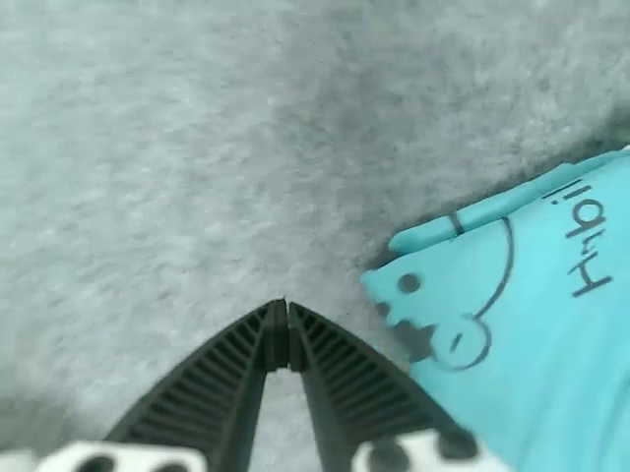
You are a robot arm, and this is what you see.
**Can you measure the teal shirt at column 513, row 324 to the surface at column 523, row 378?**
Measured point to point, the teal shirt at column 513, row 324 and the surface at column 523, row 378 are 26 mm apart.

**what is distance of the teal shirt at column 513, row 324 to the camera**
The photo places the teal shirt at column 513, row 324 at a depth of 213 mm.

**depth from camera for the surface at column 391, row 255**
The distance between the lens and the surface at column 391, row 255 is 232 mm.

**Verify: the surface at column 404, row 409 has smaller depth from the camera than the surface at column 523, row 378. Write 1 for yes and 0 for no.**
1

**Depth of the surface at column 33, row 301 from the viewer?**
The surface at column 33, row 301 has a depth from the camera of 244 mm.

